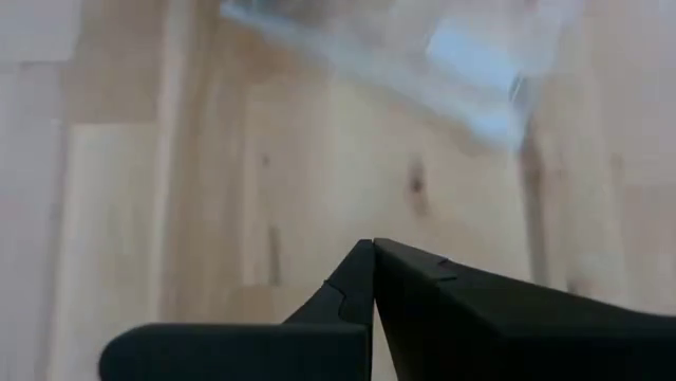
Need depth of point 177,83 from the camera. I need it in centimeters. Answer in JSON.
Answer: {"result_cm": 17.4}
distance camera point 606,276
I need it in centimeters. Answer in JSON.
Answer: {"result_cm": 15.6}
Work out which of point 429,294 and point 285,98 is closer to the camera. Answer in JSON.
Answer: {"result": "point 429,294"}
